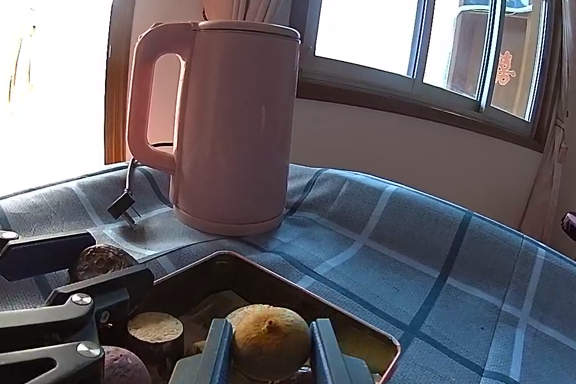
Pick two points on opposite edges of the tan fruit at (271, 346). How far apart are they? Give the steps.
Actual size: about 2.6 cm
Opposite edges: (265, 304), (276, 381)
Size in the image = sqrt((276 - 265)^2 + (381 - 304)^2) = 78 px
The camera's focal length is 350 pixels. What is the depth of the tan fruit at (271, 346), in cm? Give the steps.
Distance = focal length * actual size / size in the image = 350 * 2.6 / 78 = 11.7 cm
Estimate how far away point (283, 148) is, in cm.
37.9
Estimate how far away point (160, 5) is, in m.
0.818
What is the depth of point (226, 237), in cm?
37.2
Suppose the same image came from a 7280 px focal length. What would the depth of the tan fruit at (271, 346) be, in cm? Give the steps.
Distance = focal length * actual size / size in the image = 7280 * 2.6 / 78 = 242.7 cm
